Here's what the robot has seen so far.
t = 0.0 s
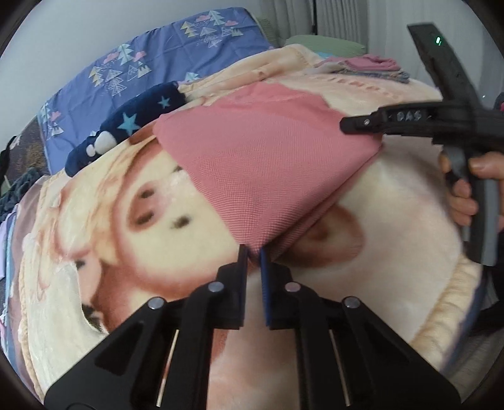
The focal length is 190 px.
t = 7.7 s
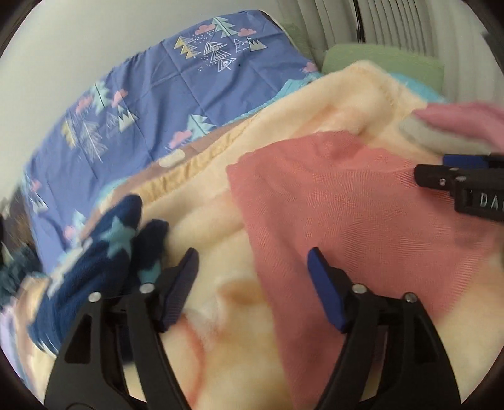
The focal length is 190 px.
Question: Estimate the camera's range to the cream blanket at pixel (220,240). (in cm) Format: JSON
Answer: {"answer_cm": 21.7}

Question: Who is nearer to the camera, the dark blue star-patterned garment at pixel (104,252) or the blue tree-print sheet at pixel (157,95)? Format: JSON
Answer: {"answer": "dark blue star-patterned garment"}

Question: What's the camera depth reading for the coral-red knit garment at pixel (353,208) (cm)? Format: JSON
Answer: {"answer_cm": 14.0}

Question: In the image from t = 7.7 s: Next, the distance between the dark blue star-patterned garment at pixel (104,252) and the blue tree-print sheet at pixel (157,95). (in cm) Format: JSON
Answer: {"answer_cm": 66.1}

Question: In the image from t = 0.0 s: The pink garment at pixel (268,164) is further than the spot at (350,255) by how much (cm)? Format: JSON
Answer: {"answer_cm": 3.0}

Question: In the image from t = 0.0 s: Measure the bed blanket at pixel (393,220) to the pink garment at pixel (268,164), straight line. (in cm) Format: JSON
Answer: {"answer_cm": 12.8}

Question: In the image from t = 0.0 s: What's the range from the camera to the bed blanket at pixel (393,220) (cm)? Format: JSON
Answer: {"answer_cm": 14.2}

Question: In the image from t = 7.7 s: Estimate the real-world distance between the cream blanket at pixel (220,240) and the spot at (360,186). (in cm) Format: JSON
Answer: {"answer_cm": 15.9}

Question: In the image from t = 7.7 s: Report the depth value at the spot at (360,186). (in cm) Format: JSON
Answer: {"answer_cm": 15.7}

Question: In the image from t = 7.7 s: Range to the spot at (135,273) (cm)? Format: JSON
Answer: {"answer_cm": 15.8}

